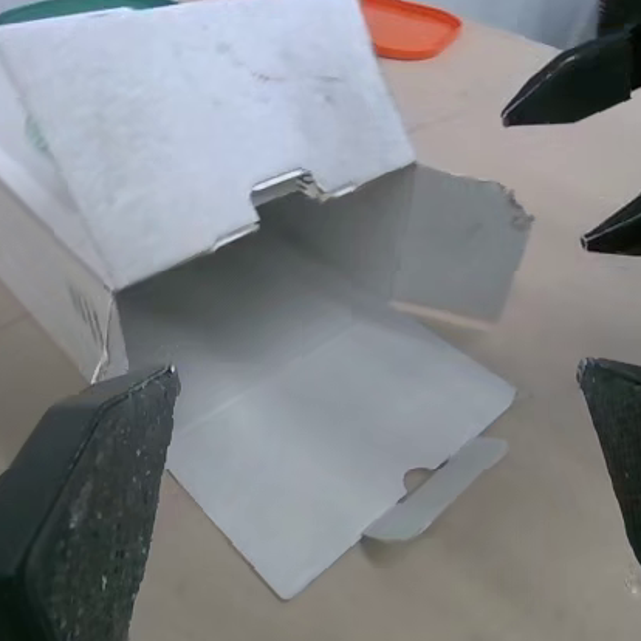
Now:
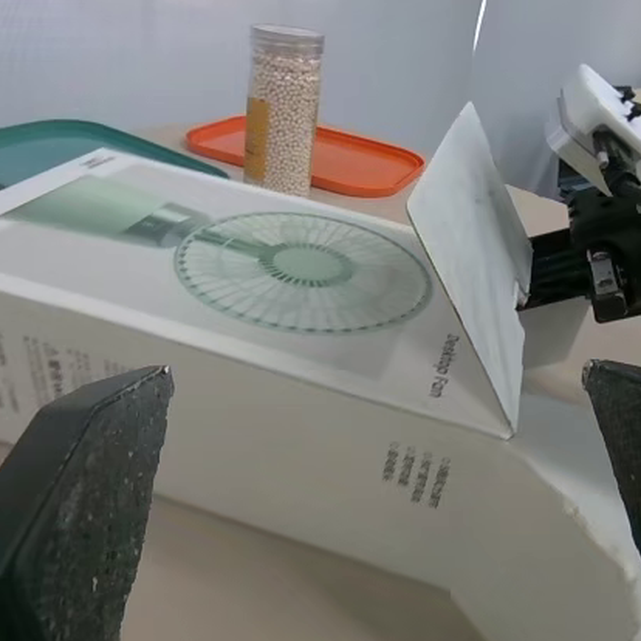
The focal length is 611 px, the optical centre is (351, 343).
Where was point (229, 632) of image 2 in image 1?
[341, 397]
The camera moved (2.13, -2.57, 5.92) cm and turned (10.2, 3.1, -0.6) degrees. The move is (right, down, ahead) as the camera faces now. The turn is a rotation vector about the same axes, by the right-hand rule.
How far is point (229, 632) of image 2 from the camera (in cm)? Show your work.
In image 1: (341, 397)
Lens distortion: small
Corrected for the turn = (341, 397) rotated by (-10.2, -3.1, 0.6) degrees = (306, 510)
Parallax in y = 510 - 632 = -122 px
Pixels from centre = 510 - 343 = 167 px
Depth = (focal length · move down - pixels from centre · move ahead) / parallax = (611 · (-2.57) - 167 · 5.92) / (-122) = (-1570.27 - 988.64) / (-122) = -2558.91 / (-122) = 21.0 cm
